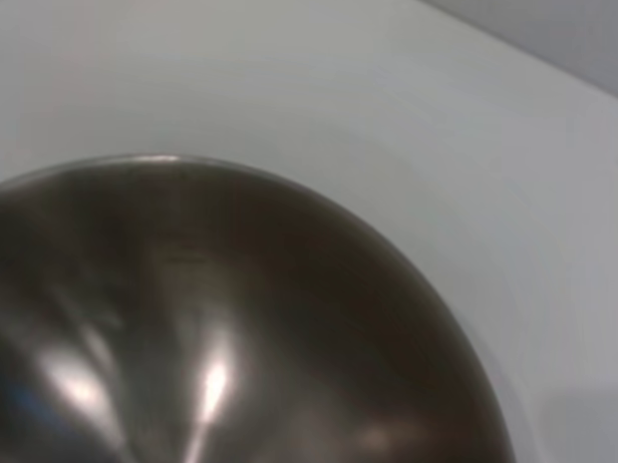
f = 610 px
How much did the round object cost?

Can't tell from the photo.

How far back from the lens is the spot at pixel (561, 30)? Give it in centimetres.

31.6

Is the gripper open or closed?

No part of the gripper is visible in this photo, so I can't tell.

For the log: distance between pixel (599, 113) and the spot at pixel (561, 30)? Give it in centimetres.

4.8

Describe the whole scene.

A shiny, dark metallic bowl, cut off by the left and bottom edges, sits on a plain whitish surface. Bright streaks of reflected light show inside it, and a grey area fills the top right corner. The picture is somewhat blurry.

